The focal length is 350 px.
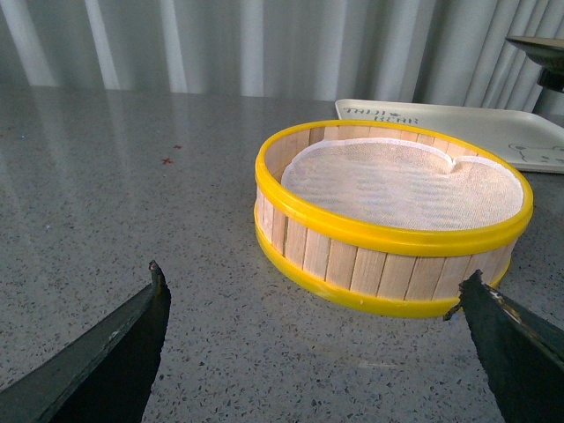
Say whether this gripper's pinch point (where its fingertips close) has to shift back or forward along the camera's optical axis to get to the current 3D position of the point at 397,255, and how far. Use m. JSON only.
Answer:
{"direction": "forward", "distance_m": 0.106}

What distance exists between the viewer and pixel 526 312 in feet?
0.27

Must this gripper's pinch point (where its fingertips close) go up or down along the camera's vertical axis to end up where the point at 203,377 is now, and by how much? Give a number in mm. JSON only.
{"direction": "down", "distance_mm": 66}

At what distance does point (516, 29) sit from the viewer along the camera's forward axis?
630 millimetres

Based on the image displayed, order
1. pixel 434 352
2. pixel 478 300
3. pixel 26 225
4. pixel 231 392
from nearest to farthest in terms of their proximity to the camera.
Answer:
1. pixel 478 300
2. pixel 231 392
3. pixel 434 352
4. pixel 26 225

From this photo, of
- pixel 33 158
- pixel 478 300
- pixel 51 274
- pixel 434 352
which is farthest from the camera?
pixel 33 158

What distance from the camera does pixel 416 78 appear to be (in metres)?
0.70

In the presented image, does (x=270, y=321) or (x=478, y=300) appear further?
(x=270, y=321)

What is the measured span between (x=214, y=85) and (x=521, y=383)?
74.2cm

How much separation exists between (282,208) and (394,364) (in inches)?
4.61

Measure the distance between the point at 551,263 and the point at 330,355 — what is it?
0.22m

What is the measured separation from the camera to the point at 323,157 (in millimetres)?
366

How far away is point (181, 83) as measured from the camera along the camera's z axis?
0.70 metres

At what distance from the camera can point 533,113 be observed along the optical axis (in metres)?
0.74

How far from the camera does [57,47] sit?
2.260 feet

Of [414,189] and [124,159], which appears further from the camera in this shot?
[124,159]

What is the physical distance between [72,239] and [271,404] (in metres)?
0.21

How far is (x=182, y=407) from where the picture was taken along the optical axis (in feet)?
0.57

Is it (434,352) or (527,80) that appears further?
(527,80)

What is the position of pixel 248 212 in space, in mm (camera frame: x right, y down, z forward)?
(-32, -4, 336)

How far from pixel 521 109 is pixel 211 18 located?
0.65 meters

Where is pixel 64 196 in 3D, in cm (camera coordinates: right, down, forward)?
(-21.7, -2.1, 34.9)

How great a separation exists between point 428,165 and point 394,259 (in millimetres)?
193

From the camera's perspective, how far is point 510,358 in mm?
81

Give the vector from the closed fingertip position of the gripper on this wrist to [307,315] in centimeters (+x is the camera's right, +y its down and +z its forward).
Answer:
(0.8, 4.4, 12.9)

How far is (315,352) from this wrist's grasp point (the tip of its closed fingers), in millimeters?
121

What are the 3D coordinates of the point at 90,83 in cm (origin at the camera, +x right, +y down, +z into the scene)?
(-40.1, -28.0, 73.0)
